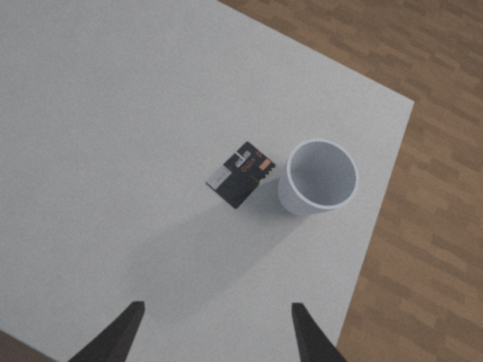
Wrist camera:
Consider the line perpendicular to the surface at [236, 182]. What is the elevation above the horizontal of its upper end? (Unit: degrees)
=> ~90 deg
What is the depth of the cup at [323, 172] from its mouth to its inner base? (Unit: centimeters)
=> ~7 centimeters
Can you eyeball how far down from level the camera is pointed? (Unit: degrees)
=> ~69 deg
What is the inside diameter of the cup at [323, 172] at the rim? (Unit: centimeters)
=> ~8 centimeters
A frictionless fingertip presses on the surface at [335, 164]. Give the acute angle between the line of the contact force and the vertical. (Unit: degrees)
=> ~83 deg
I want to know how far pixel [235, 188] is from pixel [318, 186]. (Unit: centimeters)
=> ~11 centimeters
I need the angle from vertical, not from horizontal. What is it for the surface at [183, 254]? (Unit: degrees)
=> ~90 deg
